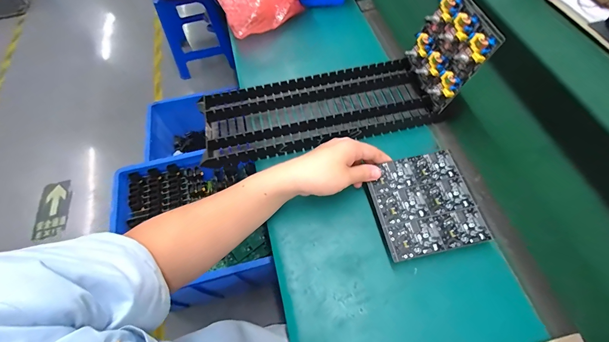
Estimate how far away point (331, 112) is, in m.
0.498
